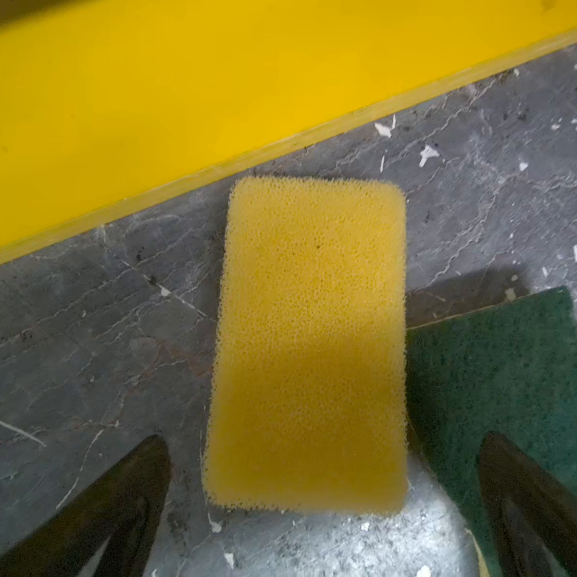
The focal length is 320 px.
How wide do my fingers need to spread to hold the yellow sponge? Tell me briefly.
Maybe 68 millimetres.

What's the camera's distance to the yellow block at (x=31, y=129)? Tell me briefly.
Somewhere near 152 millimetres.

